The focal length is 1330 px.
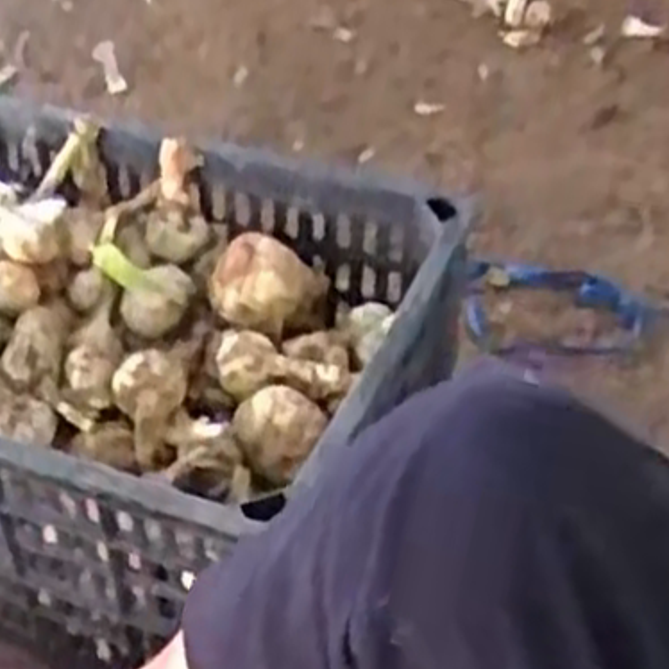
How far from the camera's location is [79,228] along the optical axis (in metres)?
0.841

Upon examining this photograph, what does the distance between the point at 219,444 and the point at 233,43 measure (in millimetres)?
765

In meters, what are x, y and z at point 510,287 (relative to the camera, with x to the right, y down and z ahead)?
(0.142, -0.037, 1.096)

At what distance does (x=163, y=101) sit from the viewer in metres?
1.329

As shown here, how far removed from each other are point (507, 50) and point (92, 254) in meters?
0.703

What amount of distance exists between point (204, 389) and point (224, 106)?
1.903 feet

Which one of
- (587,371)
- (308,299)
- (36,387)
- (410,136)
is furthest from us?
(410,136)

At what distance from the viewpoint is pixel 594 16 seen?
1.428 metres

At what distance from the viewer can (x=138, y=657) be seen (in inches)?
30.55

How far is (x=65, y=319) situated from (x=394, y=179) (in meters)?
0.485

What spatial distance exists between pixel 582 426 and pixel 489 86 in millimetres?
960

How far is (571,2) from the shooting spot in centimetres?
144.4

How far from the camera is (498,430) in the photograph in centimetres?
46.1

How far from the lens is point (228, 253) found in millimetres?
823

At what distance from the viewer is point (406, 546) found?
17.52 inches

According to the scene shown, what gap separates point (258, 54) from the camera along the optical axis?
4.800 ft

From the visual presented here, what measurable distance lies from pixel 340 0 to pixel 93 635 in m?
0.898

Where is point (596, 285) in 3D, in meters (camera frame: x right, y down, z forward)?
(0.216, -0.040, 1.129)

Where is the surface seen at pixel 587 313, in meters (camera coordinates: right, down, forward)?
(0.202, -0.016, 1.091)

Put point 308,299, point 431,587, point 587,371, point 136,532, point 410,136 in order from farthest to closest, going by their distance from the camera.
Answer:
point 410,136 > point 587,371 > point 308,299 > point 136,532 > point 431,587

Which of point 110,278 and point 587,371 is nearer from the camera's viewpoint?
point 110,278

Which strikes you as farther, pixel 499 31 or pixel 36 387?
pixel 499 31

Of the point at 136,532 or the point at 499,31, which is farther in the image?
the point at 499,31
